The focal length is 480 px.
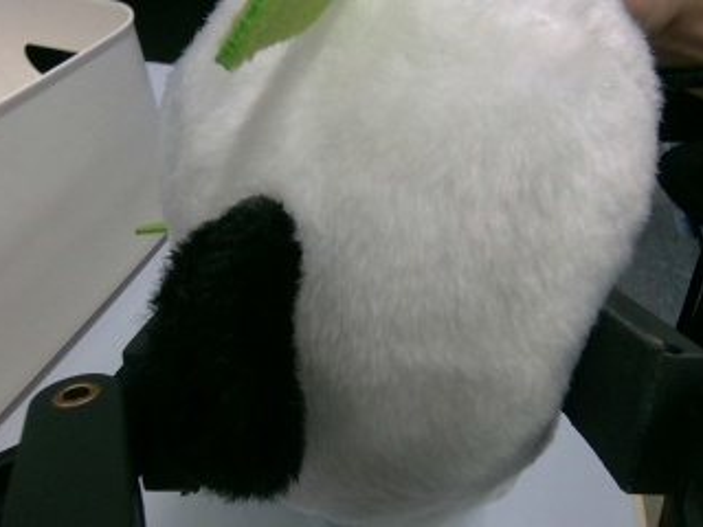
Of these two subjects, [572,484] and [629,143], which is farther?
[572,484]

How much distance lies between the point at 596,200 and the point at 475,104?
2.1 cm

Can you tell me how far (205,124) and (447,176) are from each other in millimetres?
38

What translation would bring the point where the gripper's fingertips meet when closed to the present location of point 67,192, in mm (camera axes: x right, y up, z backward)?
(-160, 46, -138)

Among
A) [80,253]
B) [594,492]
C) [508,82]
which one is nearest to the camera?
[508,82]

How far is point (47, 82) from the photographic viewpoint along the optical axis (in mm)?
222

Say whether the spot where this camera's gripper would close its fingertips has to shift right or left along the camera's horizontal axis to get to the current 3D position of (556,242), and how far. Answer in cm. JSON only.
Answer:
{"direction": "right", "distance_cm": 1.9}

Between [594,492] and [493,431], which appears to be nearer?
[493,431]

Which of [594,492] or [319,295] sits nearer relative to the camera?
[319,295]

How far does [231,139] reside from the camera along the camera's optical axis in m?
0.07

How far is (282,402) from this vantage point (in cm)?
6.9

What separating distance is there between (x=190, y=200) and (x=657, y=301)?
50.65 inches

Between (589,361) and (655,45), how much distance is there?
0.918 feet

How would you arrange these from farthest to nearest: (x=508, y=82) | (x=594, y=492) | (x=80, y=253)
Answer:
(x=80, y=253) > (x=594, y=492) > (x=508, y=82)

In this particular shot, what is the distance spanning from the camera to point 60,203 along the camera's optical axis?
250mm

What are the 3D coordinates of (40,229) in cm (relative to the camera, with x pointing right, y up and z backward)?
(-16.0, 1.8, -24.3)

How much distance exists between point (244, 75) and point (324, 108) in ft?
0.05

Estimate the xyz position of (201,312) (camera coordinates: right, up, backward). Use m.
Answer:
(-0.020, -0.007, -0.063)

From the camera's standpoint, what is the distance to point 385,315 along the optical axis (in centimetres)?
6.6

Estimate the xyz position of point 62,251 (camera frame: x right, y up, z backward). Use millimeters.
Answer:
(-160, 7, -261)

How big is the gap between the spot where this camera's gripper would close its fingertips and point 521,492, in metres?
0.18

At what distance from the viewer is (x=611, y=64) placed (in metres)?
0.07

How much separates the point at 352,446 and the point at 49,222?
0.24 m

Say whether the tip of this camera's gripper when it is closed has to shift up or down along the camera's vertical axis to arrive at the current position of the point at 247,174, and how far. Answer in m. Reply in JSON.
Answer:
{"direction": "up", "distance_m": 0.021}

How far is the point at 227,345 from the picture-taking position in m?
0.06

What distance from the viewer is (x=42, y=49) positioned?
0.33m

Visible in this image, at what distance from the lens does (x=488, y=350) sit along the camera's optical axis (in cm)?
6.7
